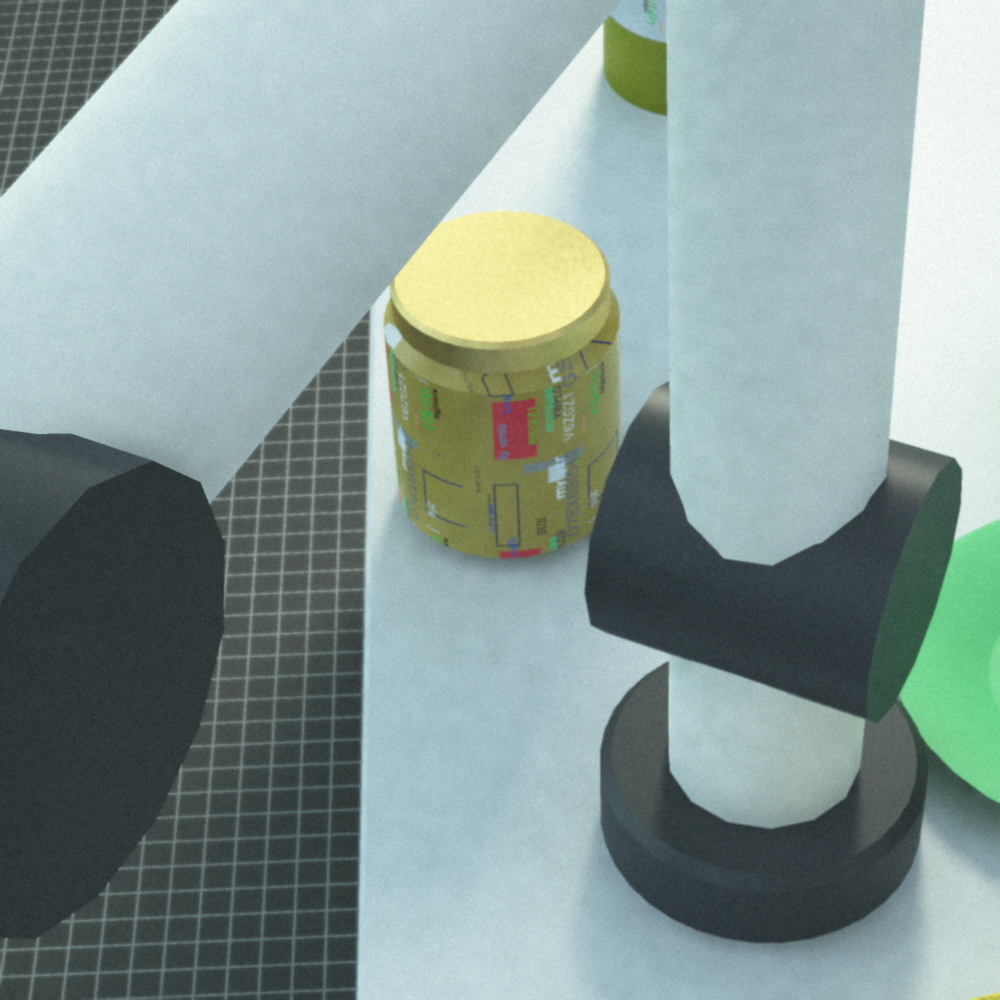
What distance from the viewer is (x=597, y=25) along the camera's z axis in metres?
0.469

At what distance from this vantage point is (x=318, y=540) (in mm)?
1975

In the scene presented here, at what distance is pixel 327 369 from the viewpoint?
2.130 m

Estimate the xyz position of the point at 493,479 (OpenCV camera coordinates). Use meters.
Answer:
(-0.002, -0.007, 0.888)

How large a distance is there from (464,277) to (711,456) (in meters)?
0.222

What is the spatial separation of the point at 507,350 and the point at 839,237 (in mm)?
253

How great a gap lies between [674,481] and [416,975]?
0.194 metres

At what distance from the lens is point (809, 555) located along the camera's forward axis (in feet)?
2.275

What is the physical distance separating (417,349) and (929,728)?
22.4 cm

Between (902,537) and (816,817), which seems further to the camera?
(816,817)

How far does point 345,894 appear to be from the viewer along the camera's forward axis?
1.715m

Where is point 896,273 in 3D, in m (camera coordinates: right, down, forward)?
(0.105, -0.060, 0.641)

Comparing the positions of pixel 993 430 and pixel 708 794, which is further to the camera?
pixel 993 430

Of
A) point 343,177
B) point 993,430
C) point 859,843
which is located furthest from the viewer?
point 993,430

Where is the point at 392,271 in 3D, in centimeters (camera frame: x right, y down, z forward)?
(-2.0, -4.2, 44.6)

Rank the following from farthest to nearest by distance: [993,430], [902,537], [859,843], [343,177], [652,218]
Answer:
[652,218]
[993,430]
[859,843]
[902,537]
[343,177]

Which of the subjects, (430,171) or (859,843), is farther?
(859,843)

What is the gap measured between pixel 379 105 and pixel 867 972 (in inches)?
17.35

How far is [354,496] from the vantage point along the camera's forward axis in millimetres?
2011

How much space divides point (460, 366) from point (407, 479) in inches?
2.93

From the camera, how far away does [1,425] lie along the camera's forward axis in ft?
1.301

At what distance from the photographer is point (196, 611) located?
0.424m

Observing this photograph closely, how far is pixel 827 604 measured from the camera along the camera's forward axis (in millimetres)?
692
